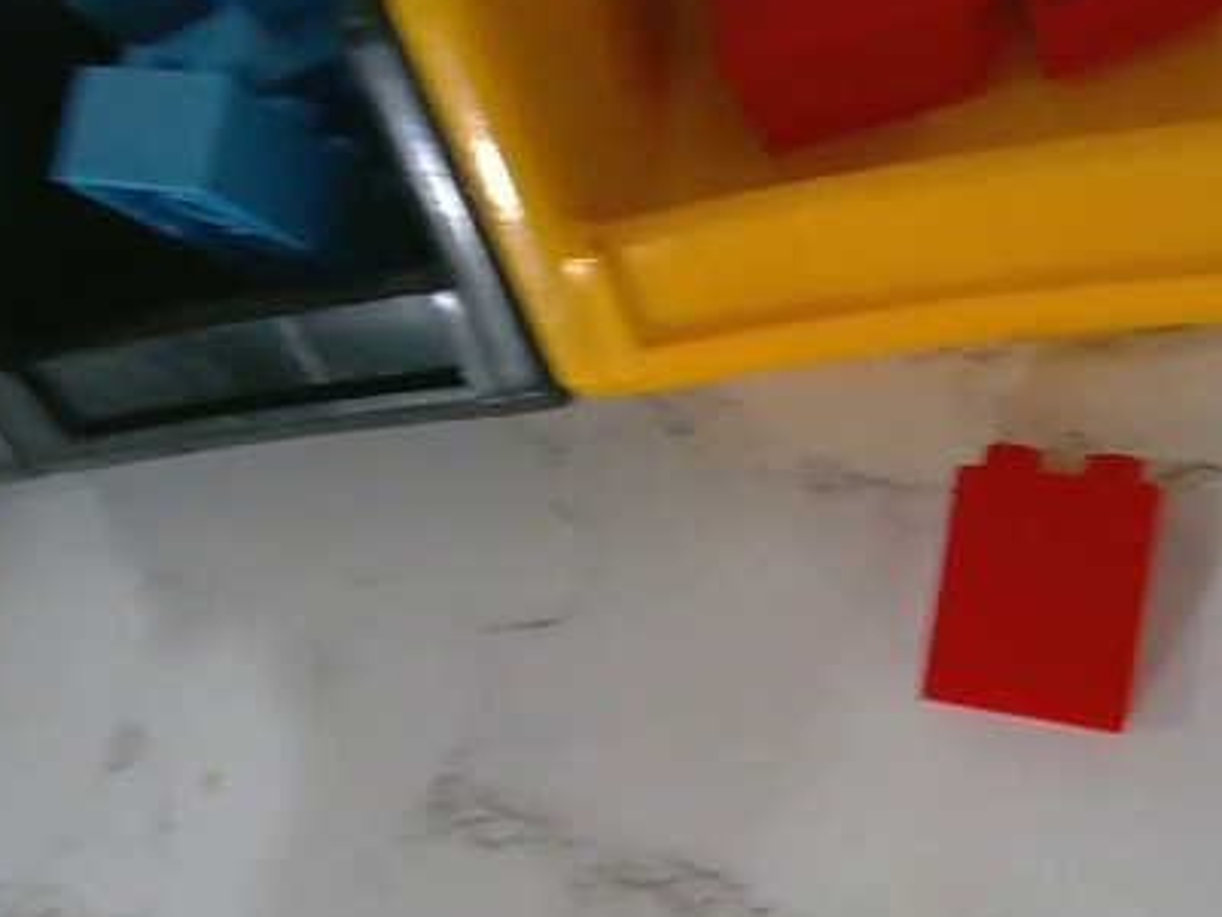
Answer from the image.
Looking at the picture, what's the actual width of the red lego at (1049, 555) (mm)? Answer in JSON. -> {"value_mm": 30}
Ranking the red lego at (1049, 555) and the yellow bin at (1205, 181) by distance from the camera, which comes out farther? Answer in JSON. -> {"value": "red lego"}
How much is the distance from the yellow bin at (1205, 181) to the red lego at (1049, 555) (mm)? Answer in JSON. -> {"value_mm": 57}
